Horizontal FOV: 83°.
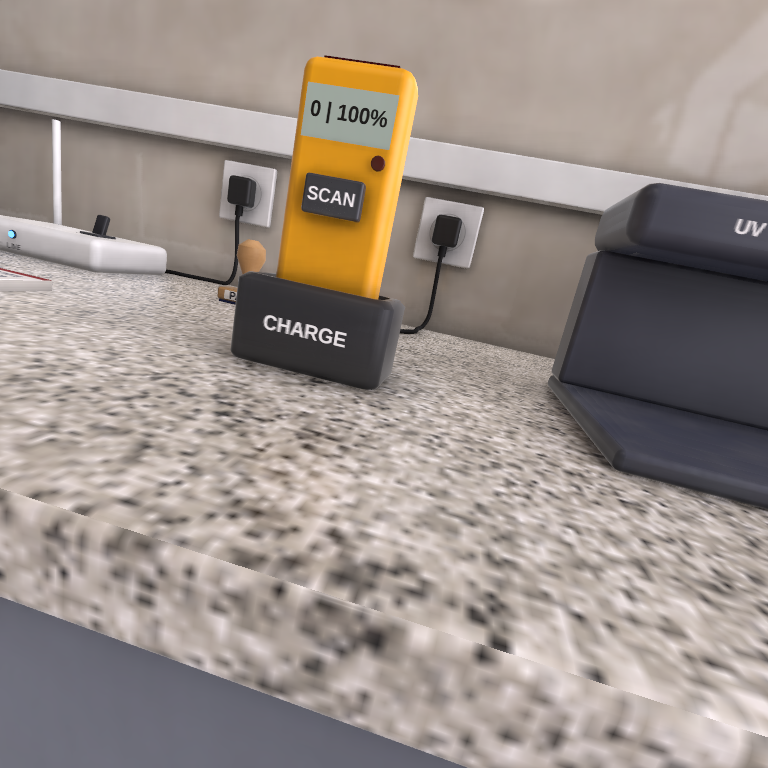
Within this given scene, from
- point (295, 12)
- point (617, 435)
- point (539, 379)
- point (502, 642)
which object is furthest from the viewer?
point (295, 12)

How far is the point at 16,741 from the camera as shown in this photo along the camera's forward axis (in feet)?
0.48

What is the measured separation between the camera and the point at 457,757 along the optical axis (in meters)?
0.10

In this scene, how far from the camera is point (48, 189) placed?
730mm

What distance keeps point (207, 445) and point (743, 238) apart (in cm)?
32.8

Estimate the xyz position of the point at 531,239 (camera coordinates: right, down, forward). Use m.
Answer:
(0.205, -0.200, 0.605)

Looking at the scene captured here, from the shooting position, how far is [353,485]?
0.15 m

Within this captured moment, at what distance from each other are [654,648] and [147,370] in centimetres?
23.0

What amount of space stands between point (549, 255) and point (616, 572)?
55.1 cm

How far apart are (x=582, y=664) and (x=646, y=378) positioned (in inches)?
12.47

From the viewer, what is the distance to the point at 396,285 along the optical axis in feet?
2.14

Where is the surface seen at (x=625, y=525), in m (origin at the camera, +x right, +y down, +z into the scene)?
(0.090, 0.053, 0.163)

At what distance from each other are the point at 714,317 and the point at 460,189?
381 millimetres

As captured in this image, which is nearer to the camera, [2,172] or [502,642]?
[502,642]

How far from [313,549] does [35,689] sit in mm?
111

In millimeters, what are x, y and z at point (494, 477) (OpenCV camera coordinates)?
(46, 39, 181)

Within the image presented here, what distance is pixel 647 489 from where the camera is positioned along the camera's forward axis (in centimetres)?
20.4

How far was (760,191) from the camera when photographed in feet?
1.78

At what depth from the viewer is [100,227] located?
556 mm

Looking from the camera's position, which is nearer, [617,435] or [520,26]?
[617,435]

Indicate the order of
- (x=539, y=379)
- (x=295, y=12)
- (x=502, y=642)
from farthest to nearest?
(x=295, y=12)
(x=539, y=379)
(x=502, y=642)

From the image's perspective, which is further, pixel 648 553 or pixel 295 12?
pixel 295 12

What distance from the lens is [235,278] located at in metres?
0.70
